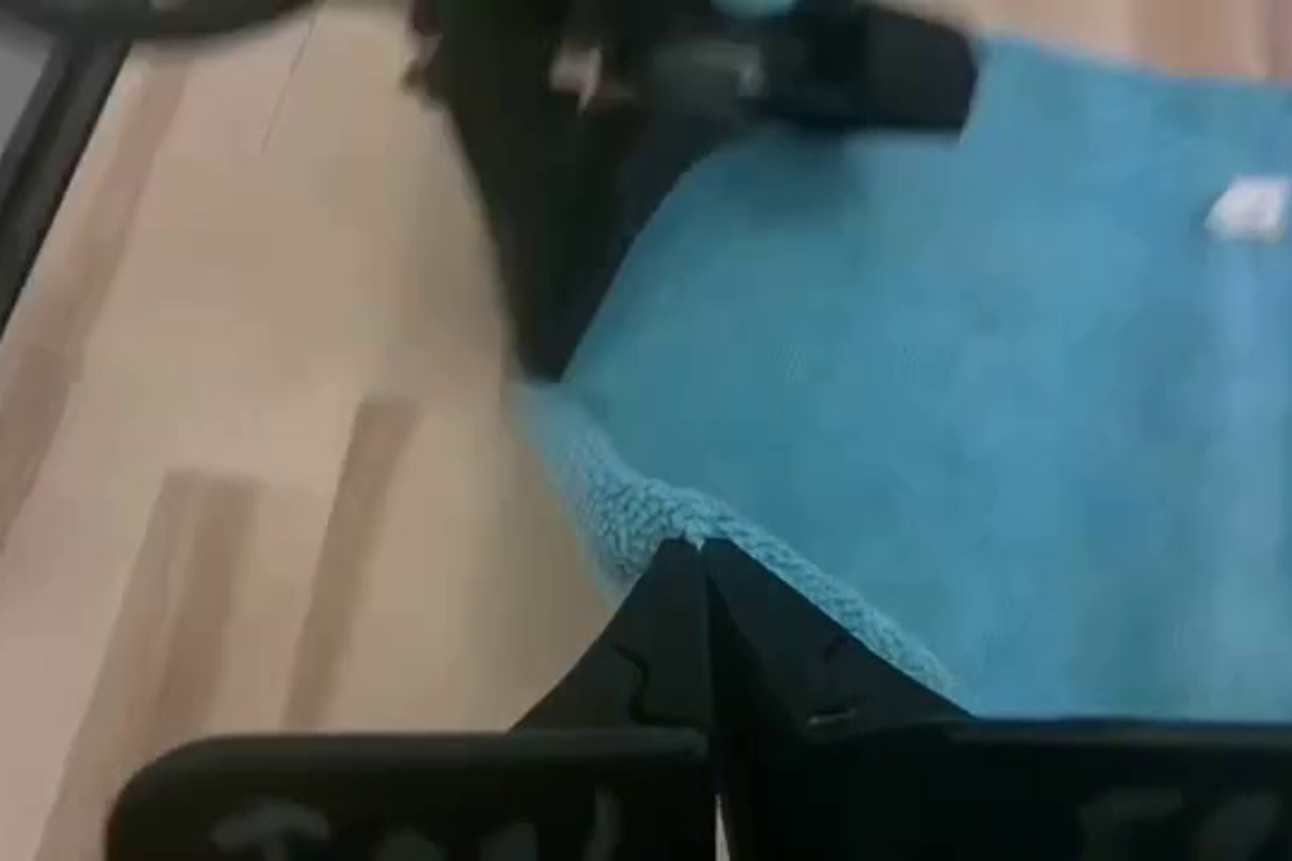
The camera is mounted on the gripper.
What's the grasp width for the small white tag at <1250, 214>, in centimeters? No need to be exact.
Roughly 2 cm.
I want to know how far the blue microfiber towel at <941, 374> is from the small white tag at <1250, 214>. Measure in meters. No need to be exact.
That's roughly 0.11 m.
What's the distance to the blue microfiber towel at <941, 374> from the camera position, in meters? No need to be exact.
About 0.21 m from the camera.
